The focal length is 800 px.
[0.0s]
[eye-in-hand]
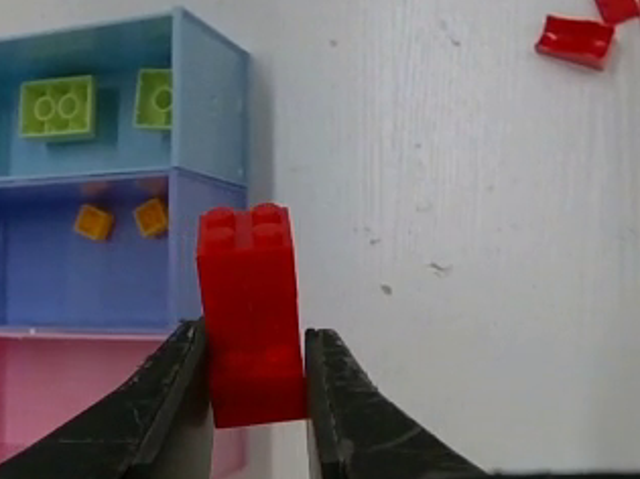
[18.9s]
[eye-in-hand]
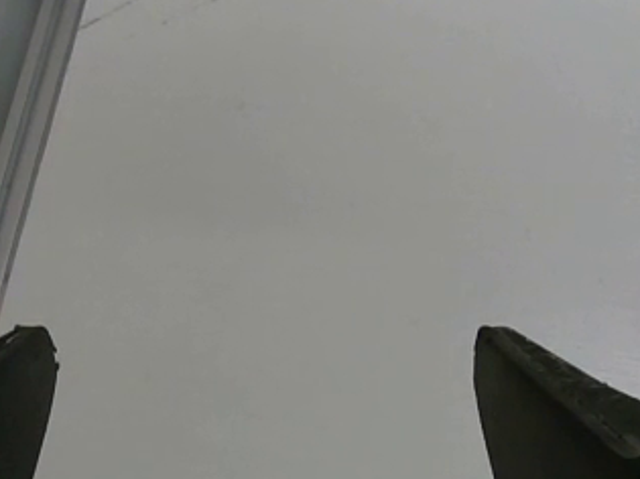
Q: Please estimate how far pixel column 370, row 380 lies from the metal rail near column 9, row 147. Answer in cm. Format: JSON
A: {"answer_cm": 30.0}
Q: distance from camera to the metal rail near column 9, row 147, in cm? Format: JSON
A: {"answer_cm": 54.3}
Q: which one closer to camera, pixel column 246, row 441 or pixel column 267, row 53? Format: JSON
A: {"answer": "pixel column 246, row 441"}
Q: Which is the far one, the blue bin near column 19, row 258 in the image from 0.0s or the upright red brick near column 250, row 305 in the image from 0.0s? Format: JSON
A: {"answer": "blue bin"}
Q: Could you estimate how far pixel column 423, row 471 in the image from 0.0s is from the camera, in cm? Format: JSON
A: {"answer_cm": 8.1}
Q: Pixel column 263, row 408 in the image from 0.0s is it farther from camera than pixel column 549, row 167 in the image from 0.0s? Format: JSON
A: {"answer": false}
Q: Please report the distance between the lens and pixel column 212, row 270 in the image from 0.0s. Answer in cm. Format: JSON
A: {"answer_cm": 13.1}
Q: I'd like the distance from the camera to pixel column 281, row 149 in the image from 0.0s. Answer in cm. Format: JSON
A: {"answer_cm": 41.7}
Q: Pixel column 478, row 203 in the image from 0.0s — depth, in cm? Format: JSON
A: {"answer_cm": 38.1}
